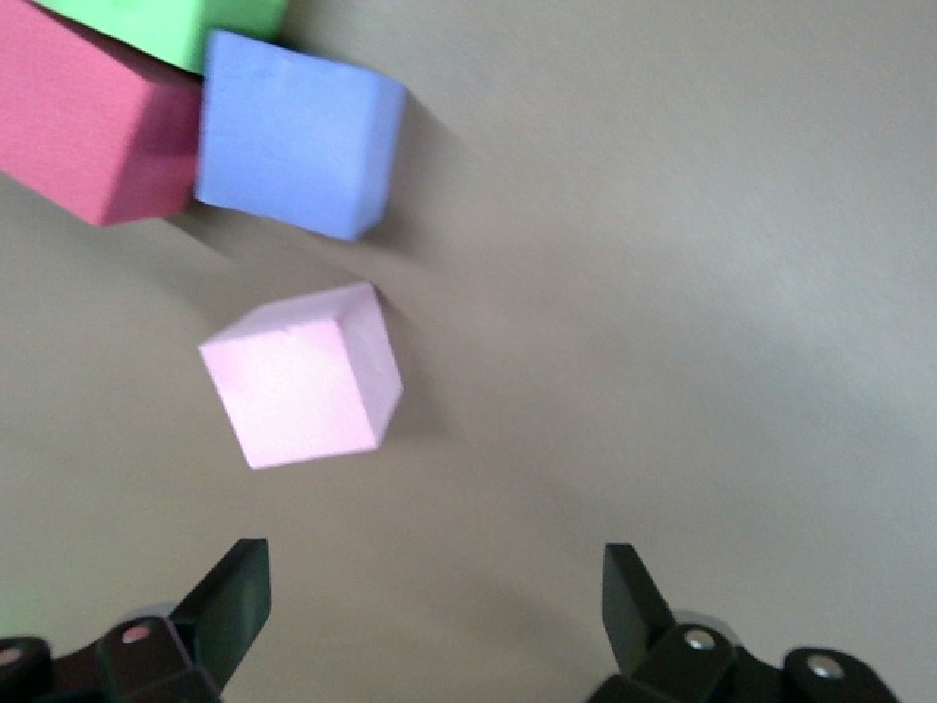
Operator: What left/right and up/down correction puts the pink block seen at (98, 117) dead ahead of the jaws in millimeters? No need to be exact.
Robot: left: 125 mm / up: 145 mm
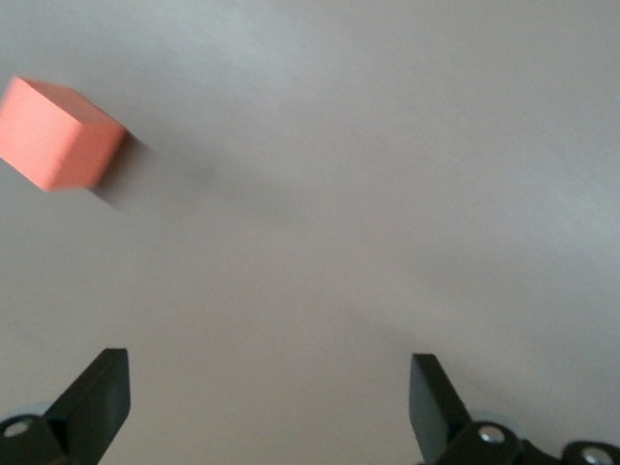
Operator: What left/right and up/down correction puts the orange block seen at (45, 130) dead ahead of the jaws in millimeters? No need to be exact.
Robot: left: 175 mm / up: 94 mm
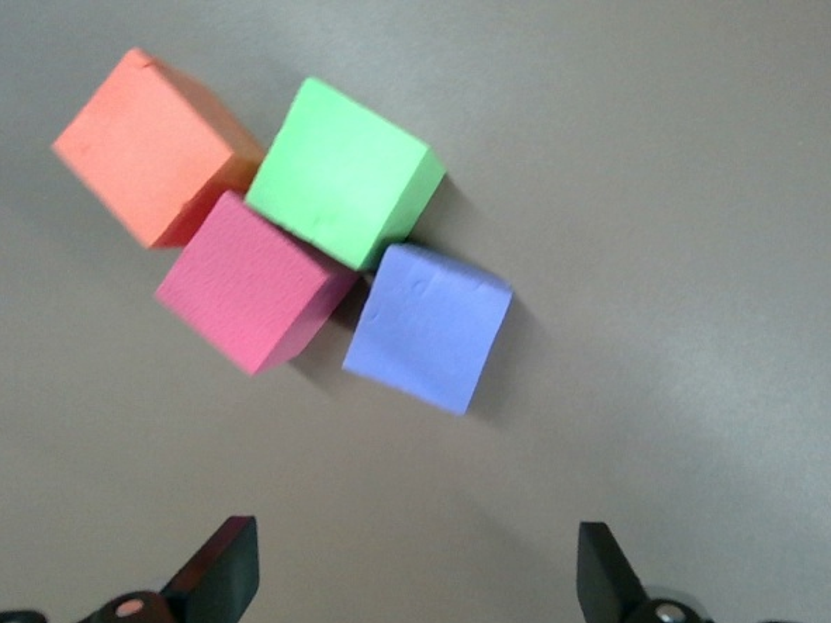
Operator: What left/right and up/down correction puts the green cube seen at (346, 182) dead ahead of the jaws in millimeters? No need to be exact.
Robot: left: 35 mm / up: 125 mm
